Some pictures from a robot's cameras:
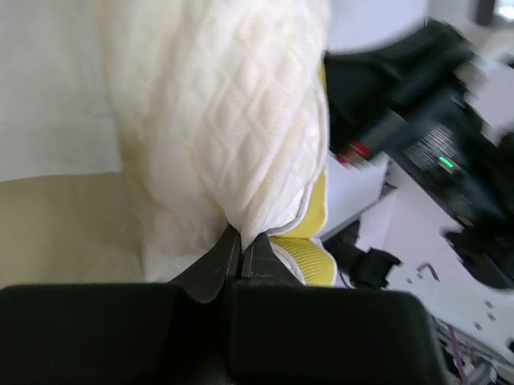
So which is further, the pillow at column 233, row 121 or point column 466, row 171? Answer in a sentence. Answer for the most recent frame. That would be point column 466, row 171.
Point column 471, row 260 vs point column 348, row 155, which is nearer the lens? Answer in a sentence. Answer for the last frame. I'd say point column 348, row 155.
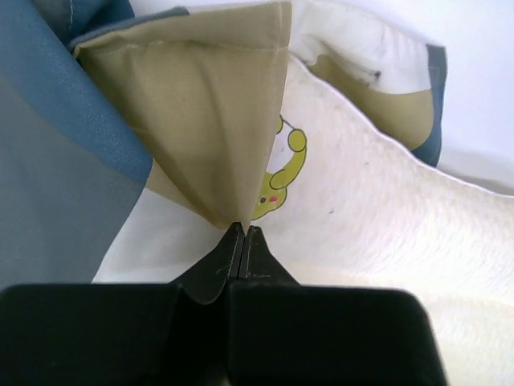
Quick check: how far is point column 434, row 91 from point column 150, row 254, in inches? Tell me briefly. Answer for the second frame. Roughly 11.4 inches in a straight line.
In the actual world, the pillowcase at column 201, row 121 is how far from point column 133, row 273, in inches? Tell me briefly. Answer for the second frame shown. ~4.3 inches
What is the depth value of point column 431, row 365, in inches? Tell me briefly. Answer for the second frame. Estimated at 1.2 inches.
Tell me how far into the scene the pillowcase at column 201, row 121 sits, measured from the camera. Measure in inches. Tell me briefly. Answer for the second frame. About 8.0 inches from the camera.
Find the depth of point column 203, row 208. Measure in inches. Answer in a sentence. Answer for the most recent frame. Its depth is about 8.1 inches.
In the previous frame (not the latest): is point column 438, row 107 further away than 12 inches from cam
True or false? false
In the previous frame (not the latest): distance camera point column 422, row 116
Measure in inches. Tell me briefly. Somewhere near 7.7 inches.
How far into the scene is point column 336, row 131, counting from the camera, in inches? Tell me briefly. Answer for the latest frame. 8.9 inches, roughly.
